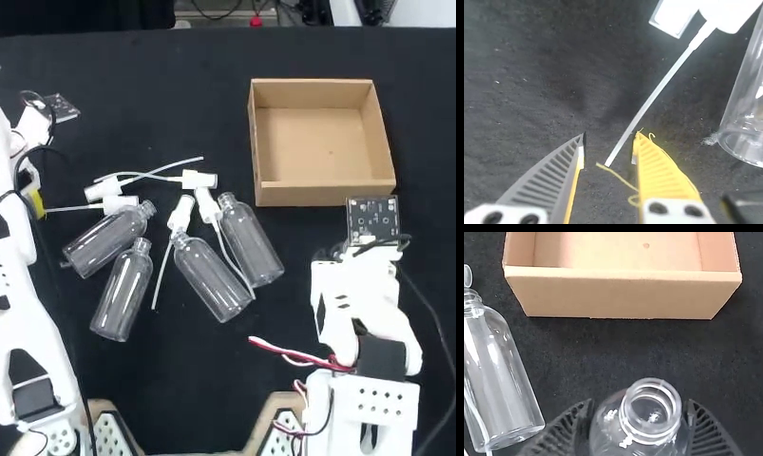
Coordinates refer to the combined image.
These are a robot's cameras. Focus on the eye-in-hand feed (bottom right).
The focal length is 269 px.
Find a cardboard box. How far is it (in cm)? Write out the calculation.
Pixel: (616, 289)
Edge pixels: (504, 275), (742, 275)
Apparent span = 742 − 504 = 238 px
Actual span ≈ 15.0 cm
Depth = focal length × actual span / apparent span = 269 × 15.0 / 238 = 17.0 cm
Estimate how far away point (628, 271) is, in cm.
17.2
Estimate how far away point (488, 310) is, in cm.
19.1
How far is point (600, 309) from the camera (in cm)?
20.7
